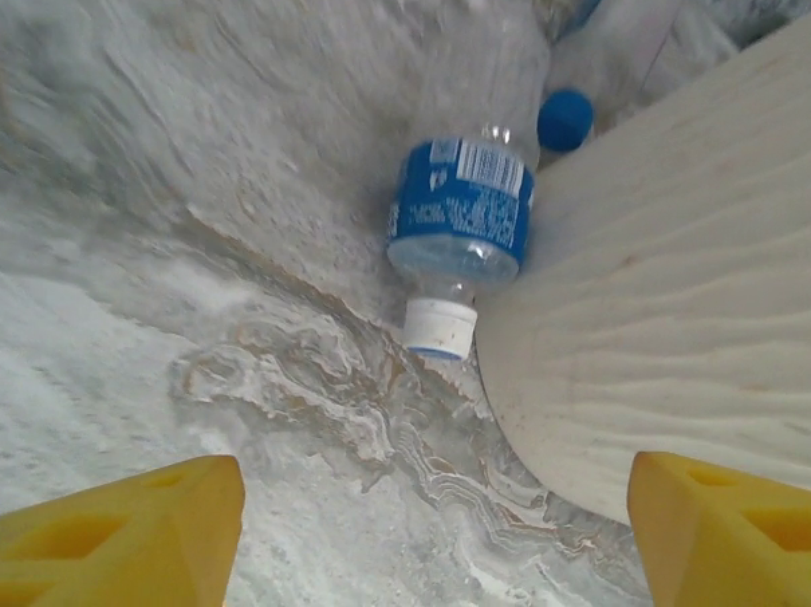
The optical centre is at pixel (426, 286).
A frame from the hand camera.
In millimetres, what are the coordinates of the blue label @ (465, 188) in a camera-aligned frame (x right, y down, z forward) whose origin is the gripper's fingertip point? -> (15, -75, 124)
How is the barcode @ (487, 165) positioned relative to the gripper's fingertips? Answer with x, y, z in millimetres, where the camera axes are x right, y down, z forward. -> (24, -86, 128)
